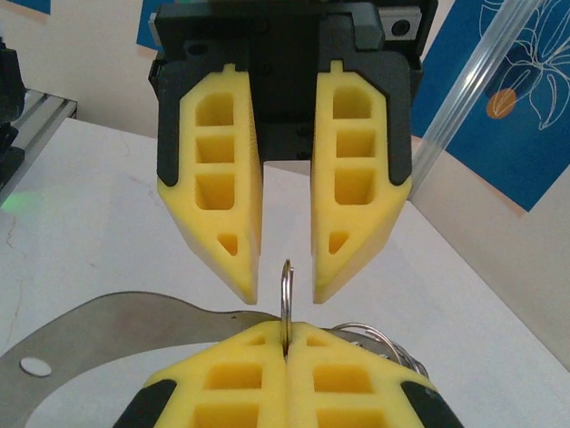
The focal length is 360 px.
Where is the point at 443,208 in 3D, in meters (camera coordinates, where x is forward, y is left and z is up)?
(0.781, -0.346, 0.012)

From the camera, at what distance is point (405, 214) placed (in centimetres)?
74.8

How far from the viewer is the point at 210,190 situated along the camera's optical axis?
10.0cm

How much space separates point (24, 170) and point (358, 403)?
48.2cm

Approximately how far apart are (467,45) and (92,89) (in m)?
0.717

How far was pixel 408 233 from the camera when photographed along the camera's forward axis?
670mm

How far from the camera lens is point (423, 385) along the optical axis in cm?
6.3

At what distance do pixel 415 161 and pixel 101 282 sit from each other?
72.8 cm

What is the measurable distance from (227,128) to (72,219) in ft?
1.138

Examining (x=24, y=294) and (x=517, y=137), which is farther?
(x=517, y=137)

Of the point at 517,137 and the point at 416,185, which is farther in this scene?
the point at 416,185

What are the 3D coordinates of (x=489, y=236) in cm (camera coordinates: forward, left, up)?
(66.9, -38.4, -4.2)

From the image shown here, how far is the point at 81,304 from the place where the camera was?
0.297 metres

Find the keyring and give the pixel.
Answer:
[286,283]

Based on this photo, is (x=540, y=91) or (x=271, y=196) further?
(x=540, y=91)

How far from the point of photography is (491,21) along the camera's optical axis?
2.271 ft

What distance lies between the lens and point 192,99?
102 mm

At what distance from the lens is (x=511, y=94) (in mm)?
681
